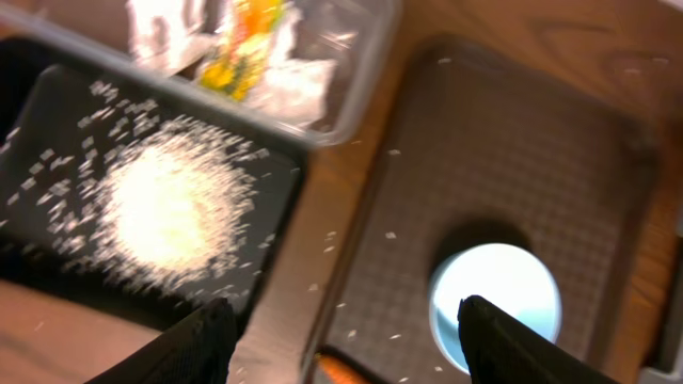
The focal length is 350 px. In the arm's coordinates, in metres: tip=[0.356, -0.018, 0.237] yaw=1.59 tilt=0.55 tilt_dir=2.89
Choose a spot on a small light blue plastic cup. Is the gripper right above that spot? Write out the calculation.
Small light blue plastic cup: pixel (494, 271)
Going straight down, the gripper lands at: (301, 245)
Error right in the picture ~ 0.195 m
Error up in the picture ~ -0.026 m
Picture right, in the arm's axes = (cos(yaw), sin(yaw)) = (cos(1.59), sin(1.59)) = (-0.019, 1.000)
Picture up, in the arm's axes = (-sin(yaw), cos(yaw)) = (-1.000, -0.019)
Move = error right * picture right + error up * picture up = 0.195 * (-0.019, 1.000) + (-0.026) * (-1.000, -0.019) = (0.022, 0.195) m
Goal = tip + move = (0.356, -0.018) + (0.022, 0.195) = (0.378, 0.177) m
Length of the move = sqrt(0.022**2 + 0.195**2) = 0.196 m
Lined up (within 0.02 m)? 0.196 >= 0.02, so no
